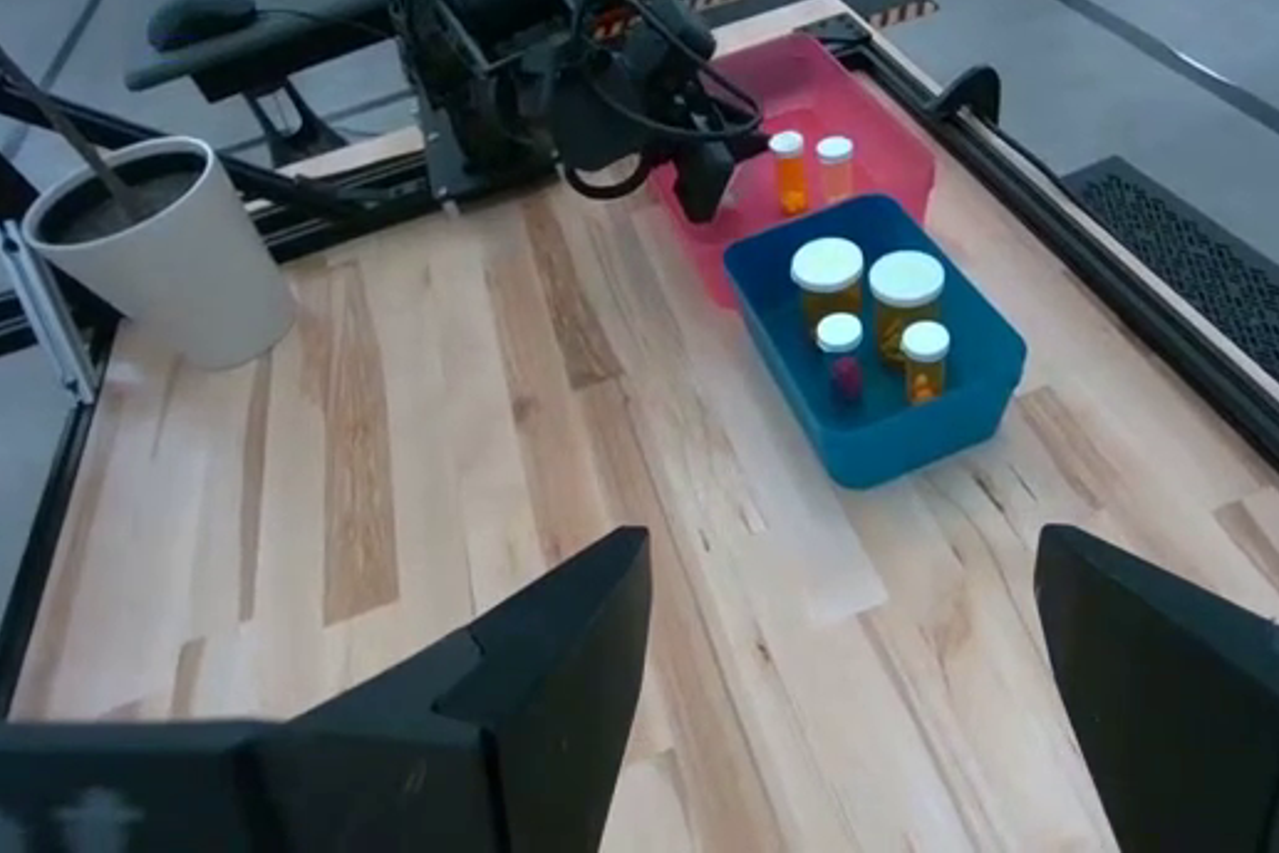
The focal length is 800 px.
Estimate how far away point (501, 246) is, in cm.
70.4
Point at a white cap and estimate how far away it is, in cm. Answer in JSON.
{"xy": [905, 274], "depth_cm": 49.8}
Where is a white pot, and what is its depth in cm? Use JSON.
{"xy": [184, 271], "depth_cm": 59.4}
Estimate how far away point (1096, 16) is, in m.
2.51
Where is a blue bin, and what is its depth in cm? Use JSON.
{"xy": [878, 440], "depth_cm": 44.9}
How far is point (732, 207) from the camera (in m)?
0.69
